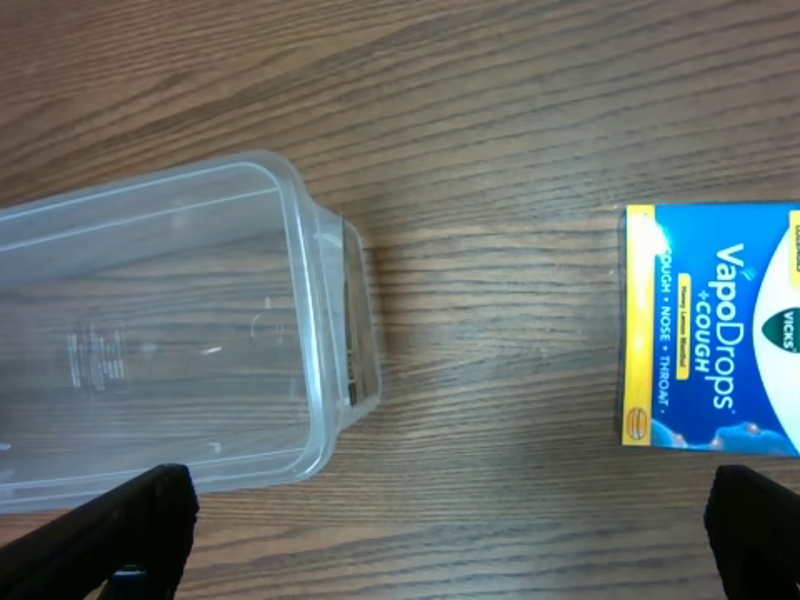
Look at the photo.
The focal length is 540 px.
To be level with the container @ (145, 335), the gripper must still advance 22.6 cm.
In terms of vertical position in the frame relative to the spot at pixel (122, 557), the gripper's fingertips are further up.
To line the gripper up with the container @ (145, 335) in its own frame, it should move 19.0 cm left and 9.2 cm down.
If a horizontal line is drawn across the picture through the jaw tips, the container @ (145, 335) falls above it.
